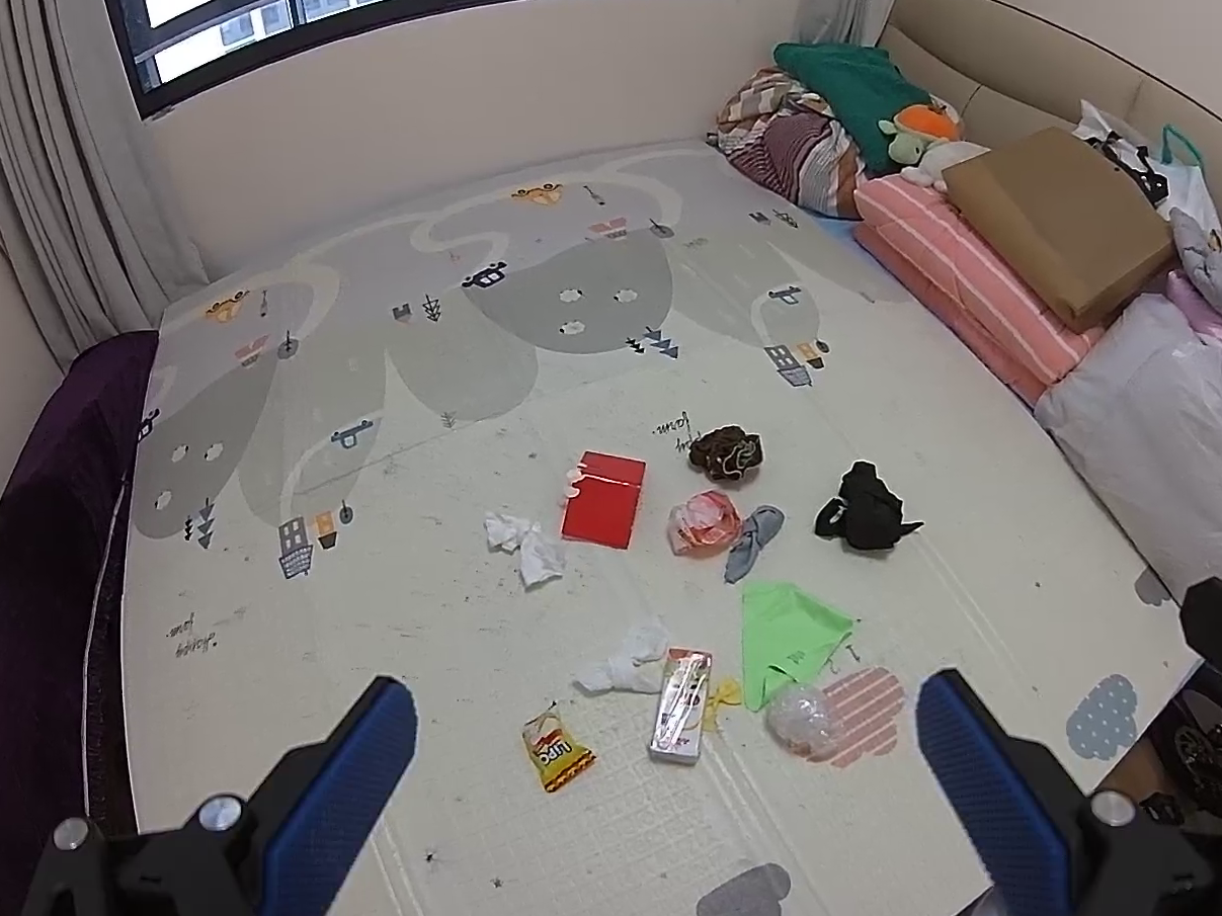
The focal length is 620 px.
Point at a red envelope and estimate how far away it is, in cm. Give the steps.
Position in the image: (601, 511)
Edge pixels: (594, 543), (612, 456)
Size in the image = sqrt((612 - 594)^2 + (543 - 456)^2) = 89 px
Actual size ≈ 12.4 cm
Distance = focal length * actual size / size in the image = 620 * 12.4 / 89 = 86.4 cm
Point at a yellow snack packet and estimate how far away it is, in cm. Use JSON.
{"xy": [557, 753], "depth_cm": 64.6}
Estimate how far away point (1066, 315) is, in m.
0.862
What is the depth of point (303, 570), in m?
0.758
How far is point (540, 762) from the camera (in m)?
0.641
